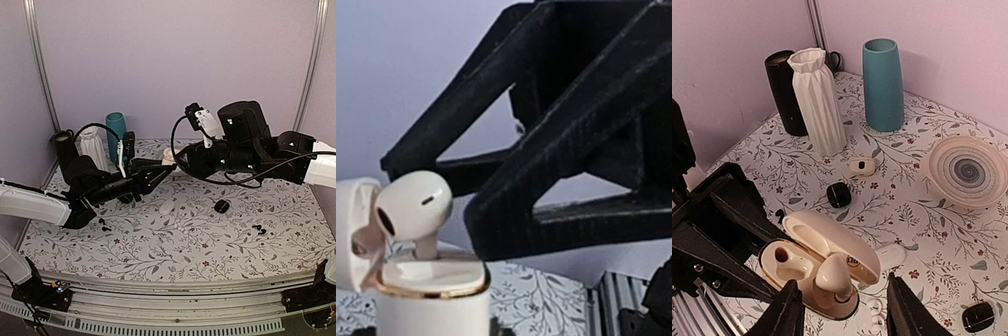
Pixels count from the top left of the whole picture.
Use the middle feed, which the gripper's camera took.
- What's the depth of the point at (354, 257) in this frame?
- It's 3.2 inches away.
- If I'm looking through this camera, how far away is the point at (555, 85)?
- The camera is 6.3 inches from the point at (555, 85).
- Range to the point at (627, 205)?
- Somewhere near 4.8 inches.
